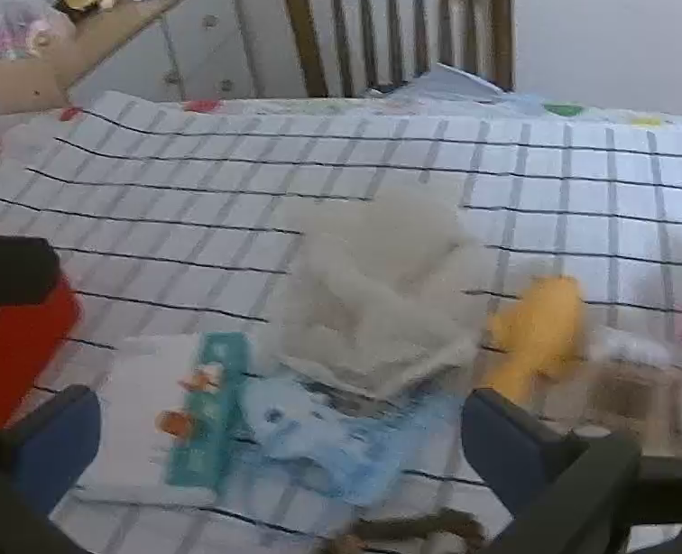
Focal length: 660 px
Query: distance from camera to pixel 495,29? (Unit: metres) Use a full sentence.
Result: Measured from the camera, pixel 495,29 is 1.05 metres away.
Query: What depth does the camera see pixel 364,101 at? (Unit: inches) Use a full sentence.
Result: The estimated depth of pixel 364,101 from the camera is 26 inches.
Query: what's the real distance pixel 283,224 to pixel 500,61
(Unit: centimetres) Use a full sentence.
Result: The actual distance between pixel 283,224 and pixel 500,61 is close to 72 centimetres.
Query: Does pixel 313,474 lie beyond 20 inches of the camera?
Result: no
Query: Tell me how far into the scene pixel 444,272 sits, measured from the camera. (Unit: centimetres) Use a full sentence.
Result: From the lens, pixel 444,272 is about 40 centimetres away.
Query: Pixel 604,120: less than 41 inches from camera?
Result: yes
